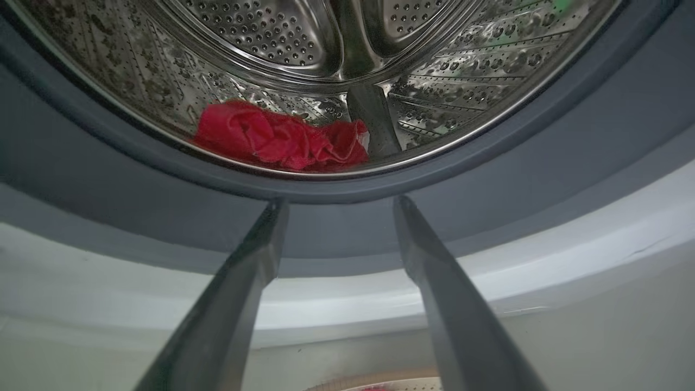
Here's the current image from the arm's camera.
Input: Camera distance of the spot at (476, 189)?
Options: 277 mm | 601 mm | 188 mm | 408 mm
Output: 188 mm
Input: Is the spot at (355, 181) nearer the camera than the spot at (550, 156) is?
Options: Yes | No
Output: No
Input: The spot at (399, 344) and the spot at (186, 142): which of them is farther from the lens?
Options: the spot at (186, 142) | the spot at (399, 344)
Output: the spot at (399, 344)
Input: Guess how far the spot at (555, 103) is from the lens.
Options: 361 mm | 168 mm | 36 mm | 78 mm
Output: 168 mm
Input: Length of the straight line joining the spot at (186, 142) and the spot at (103, 124)?
Options: 210 mm | 131 mm | 51 mm | 81 mm
Output: 51 mm
Input: distance from camera to the spot at (103, 124)?
Options: 291 mm | 151 mm
Output: 151 mm
